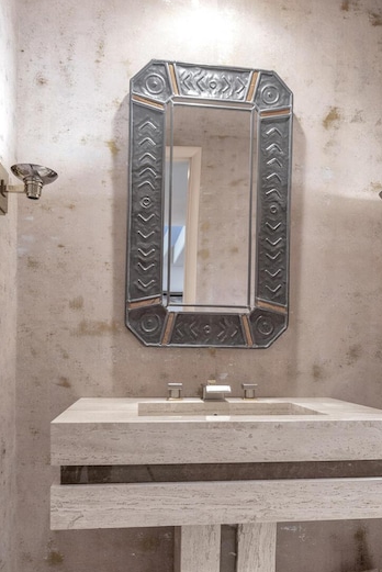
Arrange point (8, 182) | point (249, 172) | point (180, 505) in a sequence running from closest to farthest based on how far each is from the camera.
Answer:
point (180, 505), point (8, 182), point (249, 172)

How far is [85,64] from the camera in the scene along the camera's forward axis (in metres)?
2.05

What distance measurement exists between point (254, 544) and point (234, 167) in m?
1.33

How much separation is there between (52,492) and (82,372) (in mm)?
713

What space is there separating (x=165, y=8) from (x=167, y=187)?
69 cm

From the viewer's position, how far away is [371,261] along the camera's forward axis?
2100mm

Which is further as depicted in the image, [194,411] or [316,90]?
[316,90]

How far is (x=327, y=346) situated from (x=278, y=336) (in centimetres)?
21

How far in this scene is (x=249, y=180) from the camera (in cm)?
201

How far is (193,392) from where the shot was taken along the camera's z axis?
1.93 metres

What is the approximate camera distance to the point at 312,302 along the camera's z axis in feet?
6.68

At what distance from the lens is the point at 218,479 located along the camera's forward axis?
4.23 ft

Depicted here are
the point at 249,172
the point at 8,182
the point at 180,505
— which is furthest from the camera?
the point at 249,172

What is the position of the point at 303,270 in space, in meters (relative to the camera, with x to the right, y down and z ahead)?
(0.45, -0.05, 2.05)

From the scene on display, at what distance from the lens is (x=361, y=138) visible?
2.16 meters

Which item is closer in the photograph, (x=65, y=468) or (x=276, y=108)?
(x=65, y=468)

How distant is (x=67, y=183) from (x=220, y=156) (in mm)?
577

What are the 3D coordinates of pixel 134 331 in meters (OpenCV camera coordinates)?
(-0.21, 0.18, 1.92)

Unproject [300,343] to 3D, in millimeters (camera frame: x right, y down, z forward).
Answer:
(432, 232, 2003)

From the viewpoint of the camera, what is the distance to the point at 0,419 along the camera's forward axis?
5.41ft

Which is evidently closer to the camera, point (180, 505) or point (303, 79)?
point (180, 505)

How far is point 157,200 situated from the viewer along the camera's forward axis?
198cm

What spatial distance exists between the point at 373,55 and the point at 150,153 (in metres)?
1.00
